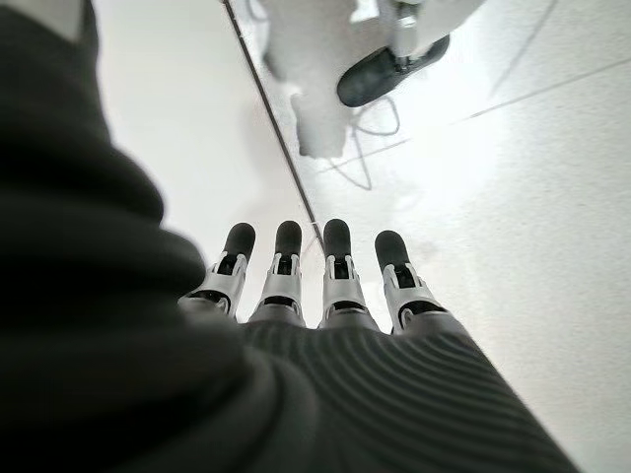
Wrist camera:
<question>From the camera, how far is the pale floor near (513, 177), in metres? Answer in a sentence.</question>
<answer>The z-distance from the camera to the pale floor near (513, 177) is 0.448 metres.</answer>
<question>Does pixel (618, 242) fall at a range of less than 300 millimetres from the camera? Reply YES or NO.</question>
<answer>NO</answer>
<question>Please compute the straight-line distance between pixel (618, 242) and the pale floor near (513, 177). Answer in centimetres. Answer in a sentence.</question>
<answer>The straight-line distance between pixel (618, 242) and the pale floor near (513, 177) is 18.3 centimetres.</answer>
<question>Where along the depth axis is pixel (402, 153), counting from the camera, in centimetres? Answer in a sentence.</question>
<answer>Measured from the camera, pixel (402, 153) is 48.4 centimetres away.</answer>
